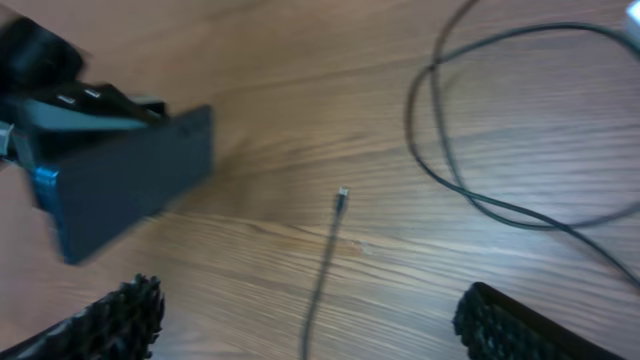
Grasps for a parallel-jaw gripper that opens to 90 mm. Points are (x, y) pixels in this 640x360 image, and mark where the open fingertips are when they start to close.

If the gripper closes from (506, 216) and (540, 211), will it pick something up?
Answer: No

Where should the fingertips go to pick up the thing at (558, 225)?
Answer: [[513, 226], [522, 199]]

